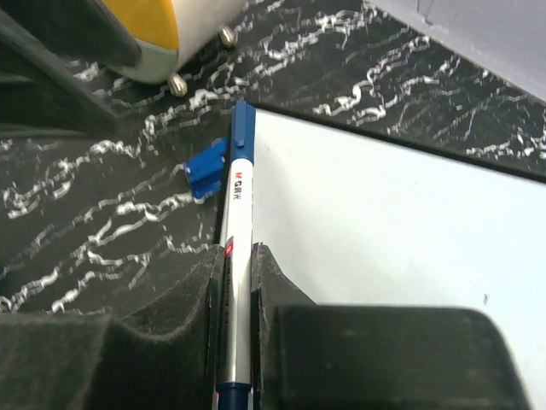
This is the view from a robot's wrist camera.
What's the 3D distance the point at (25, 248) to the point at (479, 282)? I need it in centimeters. Roughly 43.8 cm.
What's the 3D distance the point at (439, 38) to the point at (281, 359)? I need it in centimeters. Roughly 66.3 cm.
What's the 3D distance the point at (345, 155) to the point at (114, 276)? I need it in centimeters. Roughly 28.0 cm.
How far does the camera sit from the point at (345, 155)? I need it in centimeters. Around 23.2 cm.
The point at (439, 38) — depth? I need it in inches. Maybe 22.8 in.
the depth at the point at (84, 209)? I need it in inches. 16.7 in from the camera.
